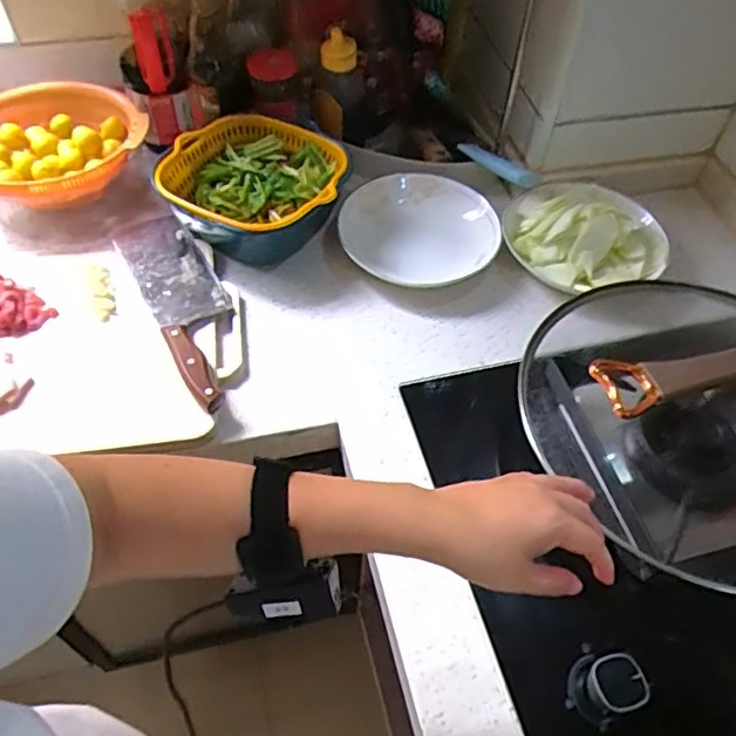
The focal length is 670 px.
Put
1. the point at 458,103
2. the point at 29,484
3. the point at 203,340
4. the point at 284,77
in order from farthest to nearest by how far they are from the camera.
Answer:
the point at 458,103
the point at 284,77
the point at 203,340
the point at 29,484

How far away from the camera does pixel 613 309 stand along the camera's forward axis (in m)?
0.720

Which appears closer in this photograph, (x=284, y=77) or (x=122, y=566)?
(x=122, y=566)

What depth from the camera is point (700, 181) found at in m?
0.890

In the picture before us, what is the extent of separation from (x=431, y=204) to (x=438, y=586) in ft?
1.526

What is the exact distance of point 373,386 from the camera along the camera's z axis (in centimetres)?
70.1

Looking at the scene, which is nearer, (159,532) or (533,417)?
(159,532)

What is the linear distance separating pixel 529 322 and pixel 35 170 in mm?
609

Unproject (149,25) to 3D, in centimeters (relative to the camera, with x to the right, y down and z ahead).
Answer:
(-27.4, -43.0, 84.3)

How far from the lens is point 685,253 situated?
888 millimetres

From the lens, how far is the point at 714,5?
747 millimetres

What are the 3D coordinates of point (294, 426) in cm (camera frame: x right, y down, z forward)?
(-7.4, 5.9, 67.9)

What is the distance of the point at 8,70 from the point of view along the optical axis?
85.7 centimetres

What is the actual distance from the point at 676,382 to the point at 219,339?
0.455 metres

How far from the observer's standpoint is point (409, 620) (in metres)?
0.571

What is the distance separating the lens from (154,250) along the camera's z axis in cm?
79.1

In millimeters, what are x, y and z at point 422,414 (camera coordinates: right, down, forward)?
(100, 85, 1233)

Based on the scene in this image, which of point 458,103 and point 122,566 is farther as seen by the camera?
point 458,103

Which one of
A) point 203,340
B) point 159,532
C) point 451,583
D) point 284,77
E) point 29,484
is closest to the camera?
point 29,484

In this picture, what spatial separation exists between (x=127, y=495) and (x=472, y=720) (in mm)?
330

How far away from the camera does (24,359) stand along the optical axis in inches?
27.92

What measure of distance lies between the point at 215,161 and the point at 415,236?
0.863ft

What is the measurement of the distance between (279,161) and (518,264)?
1.030ft
